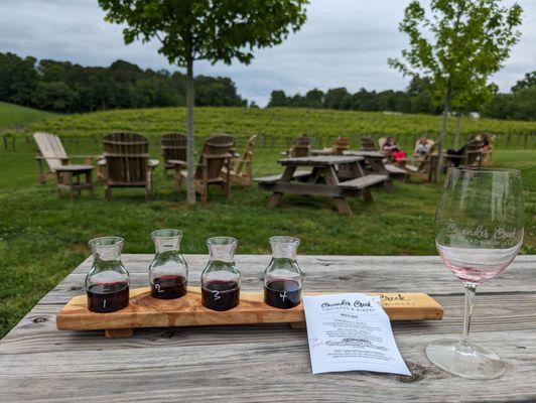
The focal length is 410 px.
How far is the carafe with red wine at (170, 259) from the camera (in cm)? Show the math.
Endpoints: (168, 228), (168, 299)
True span ≈ 16.6 cm
Span in the image = 299 − 228 = 71 px
Distance = focal length × true span / span in the image = 410 × 16.6 / 71 = 95.9 cm
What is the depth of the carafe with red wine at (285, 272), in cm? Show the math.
Endpoints: (283, 235), (282, 309)
True span ≈ 17.1 cm
Span in the image = √((283 − 282)² + (309 − 235)²) = 74 px
Distance = focal length × true span / span in the image = 410 × 17.1 / 74 = 94.7 cm
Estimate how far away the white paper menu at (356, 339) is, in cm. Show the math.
Endpoints: (311, 368), (408, 368)
True span ≈ 20.0 cm
Span in the image = 408 − 311 = 97 px
Distance = focal length × true span / span in the image = 410 × 20.0 / 97 = 84.5 cm
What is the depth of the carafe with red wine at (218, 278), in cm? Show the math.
Endpoints: (220, 236), (220, 311)
True span ≈ 17.0 cm
Span in the image = 311 − 236 = 75 px
Distance = focal length × true span / span in the image = 410 × 17.0 / 75 = 92.9 cm
